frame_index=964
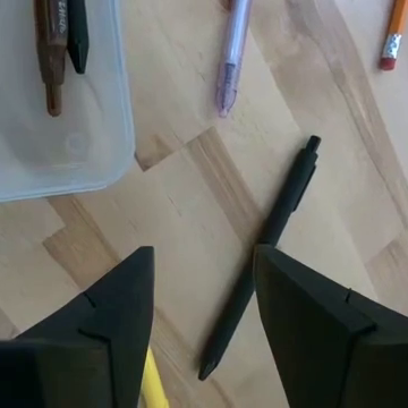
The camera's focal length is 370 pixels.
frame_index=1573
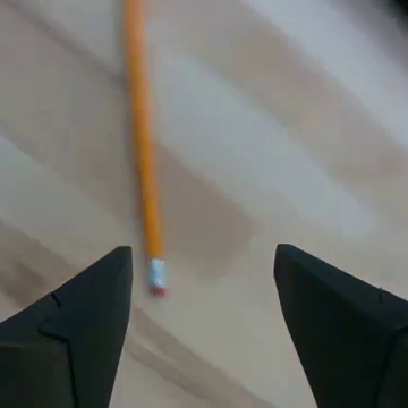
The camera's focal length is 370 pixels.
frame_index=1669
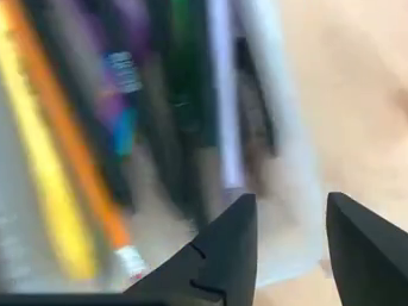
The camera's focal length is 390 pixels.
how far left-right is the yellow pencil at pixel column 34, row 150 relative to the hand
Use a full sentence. Centering the tool tip on the yellow pencil at pixel column 34, row 150 calls for a sideways translation of 12.1 centimetres to the left.
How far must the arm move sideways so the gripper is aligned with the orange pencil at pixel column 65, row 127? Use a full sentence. Taken left-right from the claw, the orange pencil at pixel column 65, row 127 is located 10.6 centimetres to the left.
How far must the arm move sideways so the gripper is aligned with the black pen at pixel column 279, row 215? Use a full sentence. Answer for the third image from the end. The lateral move that lines the hand up with the black pen at pixel column 279, row 215 is 4.6 centimetres to the right.
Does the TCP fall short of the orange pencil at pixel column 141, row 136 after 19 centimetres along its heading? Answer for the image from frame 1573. no
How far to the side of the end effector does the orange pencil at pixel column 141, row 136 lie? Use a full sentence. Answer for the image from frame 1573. The arm's lateral step to align the jaws with the orange pencil at pixel column 141, row 136 is 2.9 centimetres to the left.
